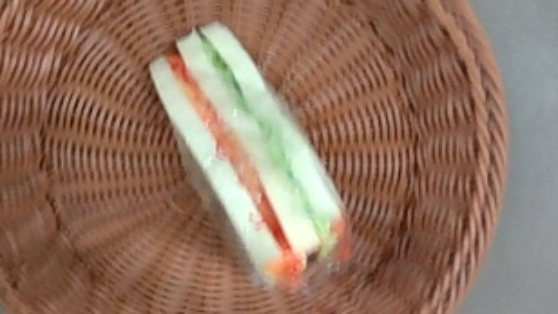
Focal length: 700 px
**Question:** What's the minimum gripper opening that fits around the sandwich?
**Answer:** 2.0 in

